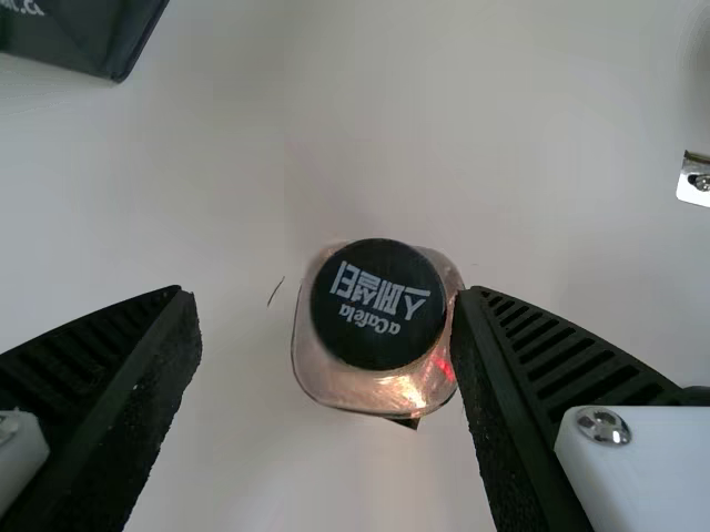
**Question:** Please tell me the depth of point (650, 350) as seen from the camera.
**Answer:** 27.1 cm

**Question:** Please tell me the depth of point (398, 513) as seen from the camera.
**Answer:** 25.5 cm

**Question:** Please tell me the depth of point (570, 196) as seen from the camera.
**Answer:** 30.0 cm

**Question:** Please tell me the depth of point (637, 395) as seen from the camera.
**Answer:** 7.7 cm

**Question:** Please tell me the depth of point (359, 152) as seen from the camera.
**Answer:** 31.7 cm

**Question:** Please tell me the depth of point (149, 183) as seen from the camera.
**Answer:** 32.0 cm

